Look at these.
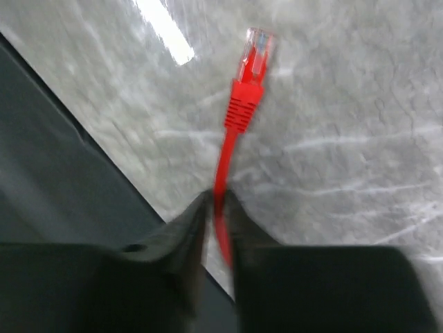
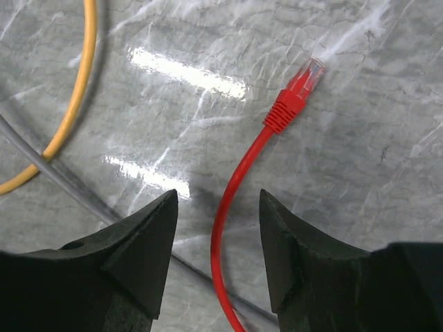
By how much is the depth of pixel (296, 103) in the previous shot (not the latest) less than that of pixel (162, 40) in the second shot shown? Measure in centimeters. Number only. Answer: 3.0
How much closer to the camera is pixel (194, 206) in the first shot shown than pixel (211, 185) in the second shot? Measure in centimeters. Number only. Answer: 5.1
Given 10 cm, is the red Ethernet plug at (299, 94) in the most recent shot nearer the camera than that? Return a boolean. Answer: False
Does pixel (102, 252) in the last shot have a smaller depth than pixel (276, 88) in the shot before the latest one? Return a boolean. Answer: True
